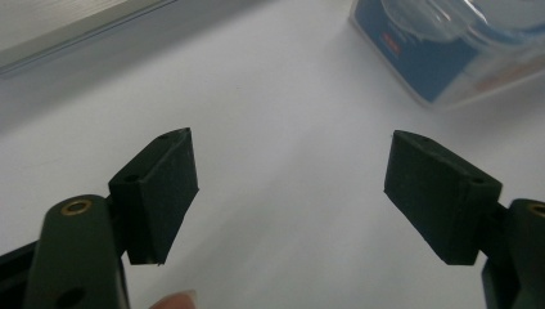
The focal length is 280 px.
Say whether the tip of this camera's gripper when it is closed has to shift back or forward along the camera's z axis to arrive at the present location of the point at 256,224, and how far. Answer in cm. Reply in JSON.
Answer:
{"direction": "forward", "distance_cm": 3.5}

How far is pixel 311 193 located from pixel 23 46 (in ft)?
0.65

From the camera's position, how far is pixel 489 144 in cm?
18.7

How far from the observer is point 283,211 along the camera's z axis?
15.1 centimetres

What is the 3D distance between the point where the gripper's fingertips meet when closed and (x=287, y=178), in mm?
51

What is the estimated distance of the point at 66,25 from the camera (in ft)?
0.59

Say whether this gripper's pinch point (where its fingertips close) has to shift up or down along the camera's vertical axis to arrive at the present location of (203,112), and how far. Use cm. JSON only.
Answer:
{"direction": "up", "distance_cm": 2.9}

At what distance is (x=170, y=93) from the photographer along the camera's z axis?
0.18m

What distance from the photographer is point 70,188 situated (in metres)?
0.15

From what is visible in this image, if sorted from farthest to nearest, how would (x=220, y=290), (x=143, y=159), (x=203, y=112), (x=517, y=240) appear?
(x=203, y=112) → (x=220, y=290) → (x=143, y=159) → (x=517, y=240)

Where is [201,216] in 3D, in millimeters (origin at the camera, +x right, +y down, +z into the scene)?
(-37, 32, 146)

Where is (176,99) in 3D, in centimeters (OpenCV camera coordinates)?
(-6.2, -3.5, 17.9)

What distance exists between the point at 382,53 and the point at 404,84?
32 mm

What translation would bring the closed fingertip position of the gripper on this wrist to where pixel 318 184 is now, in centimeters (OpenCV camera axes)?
(1.6, 1.5, 4.9)

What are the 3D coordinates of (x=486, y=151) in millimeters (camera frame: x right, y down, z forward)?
(142, -2, 184)

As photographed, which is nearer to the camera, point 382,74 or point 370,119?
point 370,119

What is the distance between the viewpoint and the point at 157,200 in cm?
7.8

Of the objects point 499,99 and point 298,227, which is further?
point 499,99

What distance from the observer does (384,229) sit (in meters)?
0.15

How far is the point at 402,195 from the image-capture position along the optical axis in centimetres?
9.9

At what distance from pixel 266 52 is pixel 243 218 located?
0.411 ft

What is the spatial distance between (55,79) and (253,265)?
0.559 ft

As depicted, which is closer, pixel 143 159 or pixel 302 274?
pixel 143 159

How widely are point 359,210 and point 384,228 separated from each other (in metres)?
0.02

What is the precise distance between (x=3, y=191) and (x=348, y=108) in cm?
20.2

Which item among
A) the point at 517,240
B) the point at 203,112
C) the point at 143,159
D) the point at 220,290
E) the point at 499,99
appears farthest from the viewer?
the point at 499,99

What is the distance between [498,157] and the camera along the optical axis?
182mm
